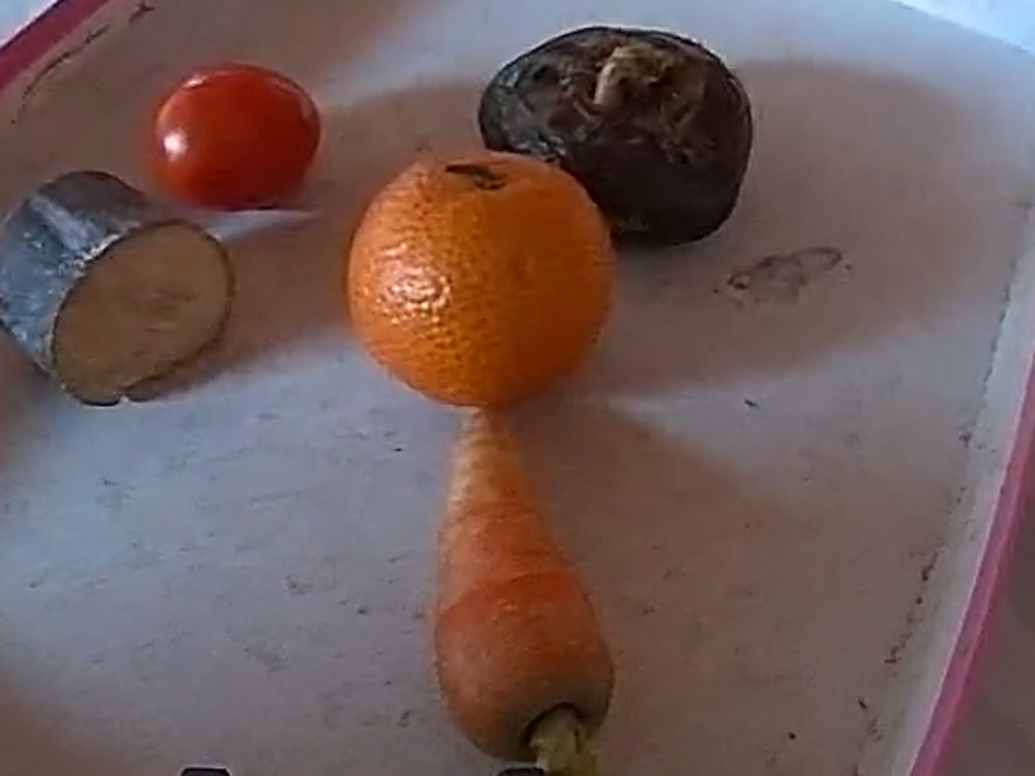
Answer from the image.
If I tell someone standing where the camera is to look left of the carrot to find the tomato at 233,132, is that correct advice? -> Yes
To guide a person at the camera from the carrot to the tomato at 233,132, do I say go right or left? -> Left
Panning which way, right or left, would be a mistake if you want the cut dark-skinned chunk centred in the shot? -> Right
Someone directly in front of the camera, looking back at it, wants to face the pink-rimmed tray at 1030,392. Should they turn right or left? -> Left
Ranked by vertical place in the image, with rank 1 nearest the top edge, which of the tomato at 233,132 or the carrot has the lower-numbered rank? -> The tomato
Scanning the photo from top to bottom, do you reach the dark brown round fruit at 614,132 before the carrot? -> Yes
